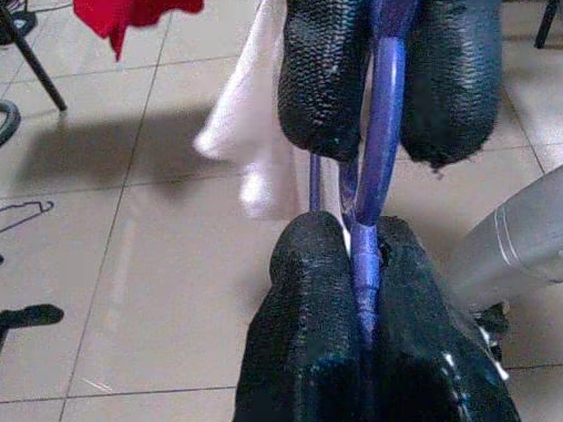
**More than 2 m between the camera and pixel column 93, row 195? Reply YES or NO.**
NO

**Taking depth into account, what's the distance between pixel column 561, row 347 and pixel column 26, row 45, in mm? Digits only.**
1546

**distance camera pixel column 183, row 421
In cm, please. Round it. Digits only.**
88

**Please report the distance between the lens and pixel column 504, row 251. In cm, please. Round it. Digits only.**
43

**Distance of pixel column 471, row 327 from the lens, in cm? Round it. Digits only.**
6

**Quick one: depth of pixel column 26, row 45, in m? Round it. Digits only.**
1.31

